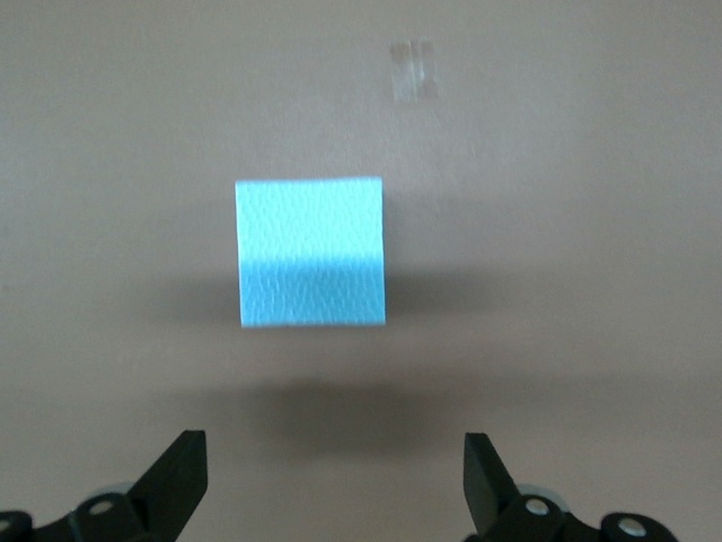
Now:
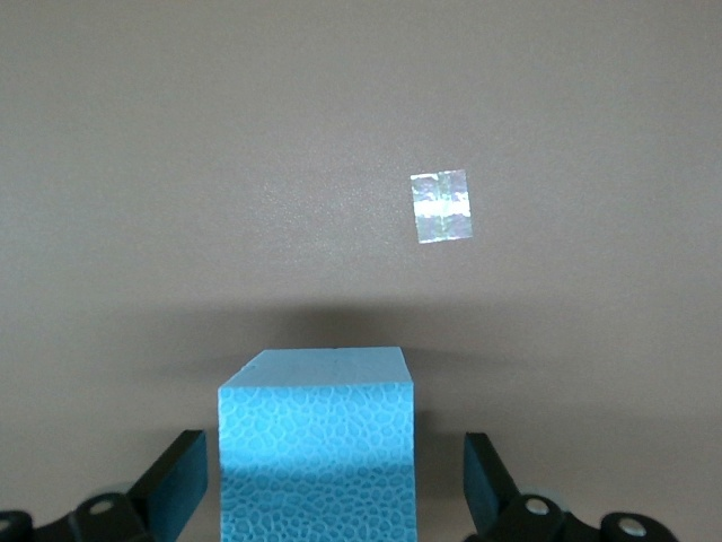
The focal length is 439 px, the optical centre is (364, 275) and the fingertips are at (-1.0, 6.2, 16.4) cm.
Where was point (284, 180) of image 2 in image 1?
[278, 47]
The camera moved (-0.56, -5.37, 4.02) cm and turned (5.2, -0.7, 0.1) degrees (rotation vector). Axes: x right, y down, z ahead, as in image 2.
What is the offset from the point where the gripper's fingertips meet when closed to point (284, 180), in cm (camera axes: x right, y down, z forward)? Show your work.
Same point in image 1: (278, 47)
Lens distortion: small
With the camera's turn undone = (278, 47) rotated by (-5.2, 0.7, -0.1) degrees = (287, 96)
Shift in y = 96 - 180 = -84 px
Pixels from centre = 96 - 275 = -179 px
Depth = (focal length × move down - pixels from centre × move ahead) / shift = (439 × (-5.37) - (-179) × 4.02) / (-84) = (-2357.43 - (-719.58)) / (-84) = -1637.85 / (-84) = 19.5 cm
Right of the camera = (x - centre x) × depth / focal length = (284 - 364) × 19.5 / 439 = -3.6 cm
Down from the camera = (y - centre y) × depth / focal length = (180 - 275) × 19.5 / 439 = -4.2 cm
From the fingertips = (right, down, depth) - fingertips = (-3.6, -4.2, 19.5) - (-1.0, 6.2, 16.4) = (-2.6, -10.4, 3.1) cm
Would closing now pinch that exact spot? no
